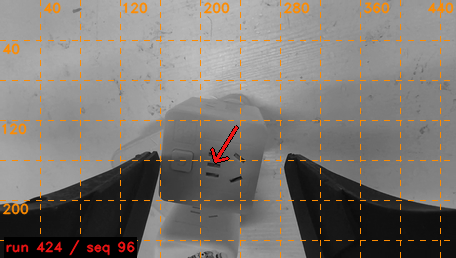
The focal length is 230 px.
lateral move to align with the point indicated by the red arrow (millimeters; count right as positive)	-3
